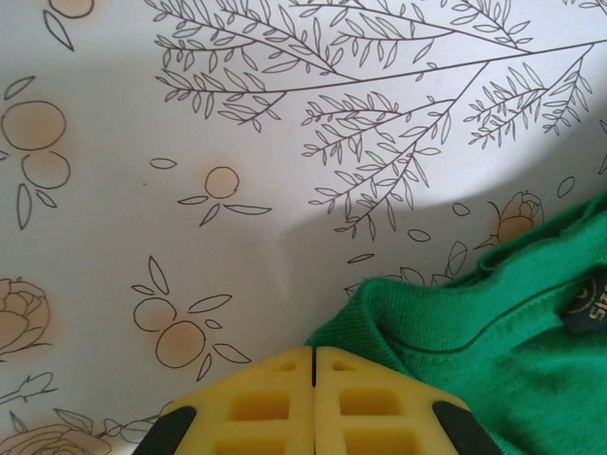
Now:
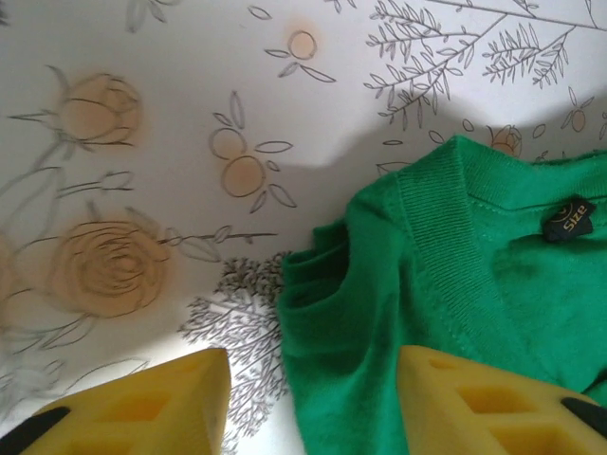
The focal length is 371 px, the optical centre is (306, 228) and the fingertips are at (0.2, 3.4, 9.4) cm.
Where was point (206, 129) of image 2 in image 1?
[126, 305]
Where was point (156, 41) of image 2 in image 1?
[49, 230]
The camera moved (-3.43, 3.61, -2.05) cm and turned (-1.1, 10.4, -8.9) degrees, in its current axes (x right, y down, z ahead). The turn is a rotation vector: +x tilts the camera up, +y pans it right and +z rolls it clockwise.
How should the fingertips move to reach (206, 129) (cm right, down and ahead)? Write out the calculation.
In image 1: (126, 305)
Lens distortion: small
Without the rotation = (126, 305) rotated by (1.1, -10.4, 8.9) degrees = (24, 269)
Shift in x = 24 - 206 = -182 px
Pixels from centre = 24 - 306 = -282 px
Depth = (focal length * move right - pixels from centre * move ahead) / shift = (371 * (-3.43) - (-282) * (-2.05)) / (-182) = (-1272.53 - 578.1) / (-182) = -1850.63 / (-182) = 10.2 cm
Right of the camera = (x - centre x) * depth / focal length = (206 - 306) * 10.2 / 371 = -2.7 cm
Down from the camera = (y - centre y) * depth / focal length = (129 - 228) * 10.2 / 371 = -2.7 cm
From the fingertips = (right, down, depth) - fingertips = (-2.7, -2.7, 10.2) - (0.2, 3.4, 9.4) = (-2.9, -6.1, 0.8) cm
Between the fingers? no
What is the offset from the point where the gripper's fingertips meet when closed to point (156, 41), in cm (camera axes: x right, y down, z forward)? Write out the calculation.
In image 1: (49, 230)
Lens distortion: small
Without the rotation = (49, 230) rotated by (1.1, -10.4, 8.9) degrees = (-63, 170)
Shift in x = -63 - 156 = -219 px
Pixels from centre = -63 - 306 = -369 px
Depth = (focal length * move right - pixels from centre * move ahead) / shift = (371 * (-3.43) - (-369) * (-2.05)) / (-219) = (-1272.53 - 756.45) / (-219) = -2028.98 / (-219) = 9.3 cm
Right of the camera = (x - centre x) * depth / focal length = (156 - 306) * 9.3 / 371 = -3.8 cm
Down from the camera = (y - centre y) * depth / focal length = (41 - 228) * 9.3 / 371 = -4.7 cm
From the fingertips = (right, down, depth) - fingertips = (-3.8, -4.7, 9.3) - (0.2, 3.4, 9.4) = (-4.0, -8.1, -0.1) cm
Between the fingers? no
